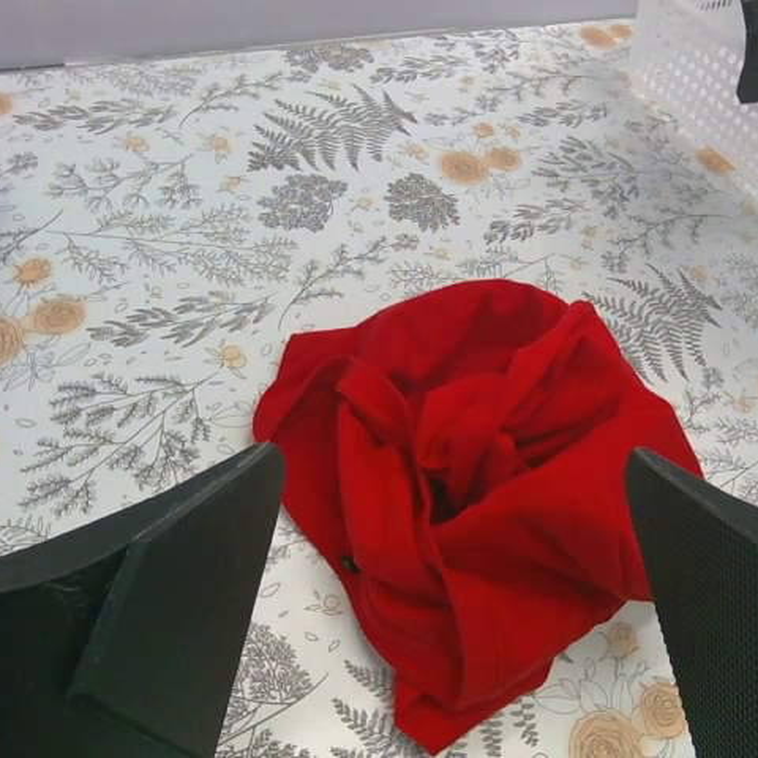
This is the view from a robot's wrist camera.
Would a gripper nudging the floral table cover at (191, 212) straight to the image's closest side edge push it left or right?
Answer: Left.
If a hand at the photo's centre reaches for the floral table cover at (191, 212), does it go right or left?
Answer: Left.
